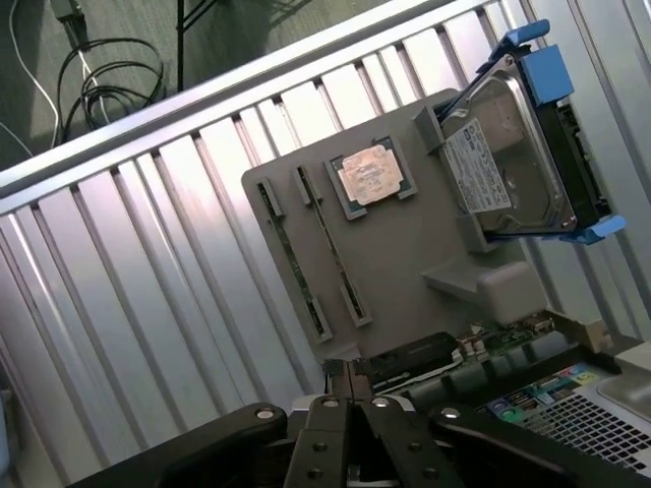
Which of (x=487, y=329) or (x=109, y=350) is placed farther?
(x=109, y=350)

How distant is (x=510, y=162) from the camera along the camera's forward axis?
0.779 feet

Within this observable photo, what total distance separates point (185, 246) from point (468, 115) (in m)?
0.255

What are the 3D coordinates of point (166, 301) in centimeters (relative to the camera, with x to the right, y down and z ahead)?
(-14.3, 4.7, 36.0)

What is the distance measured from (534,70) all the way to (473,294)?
0.413ft

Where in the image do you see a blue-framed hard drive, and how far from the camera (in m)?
(508,163), 0.240 m

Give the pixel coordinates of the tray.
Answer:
(396, 264)

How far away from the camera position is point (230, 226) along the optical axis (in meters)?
0.360

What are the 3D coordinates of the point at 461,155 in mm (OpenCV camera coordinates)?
(102, -70, 299)

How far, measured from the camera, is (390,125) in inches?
13.78

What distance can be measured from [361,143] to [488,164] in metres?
0.121

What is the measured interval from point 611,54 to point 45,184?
52.5cm

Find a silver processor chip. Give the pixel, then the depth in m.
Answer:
(368, 177), 0.337 m

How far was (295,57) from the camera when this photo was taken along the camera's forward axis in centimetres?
35.5

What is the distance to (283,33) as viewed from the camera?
1177 mm

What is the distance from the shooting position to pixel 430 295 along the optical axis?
352 millimetres

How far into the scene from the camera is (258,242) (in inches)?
14.11

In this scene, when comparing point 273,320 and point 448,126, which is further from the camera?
point 273,320

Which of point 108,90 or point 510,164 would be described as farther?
point 108,90

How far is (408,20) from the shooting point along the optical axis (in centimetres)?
35.9
